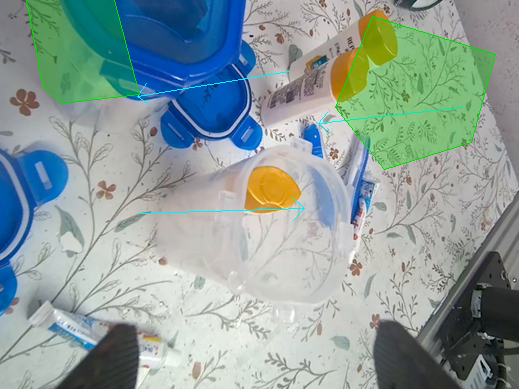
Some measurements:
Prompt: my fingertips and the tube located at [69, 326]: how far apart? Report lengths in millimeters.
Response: Approximately 180mm

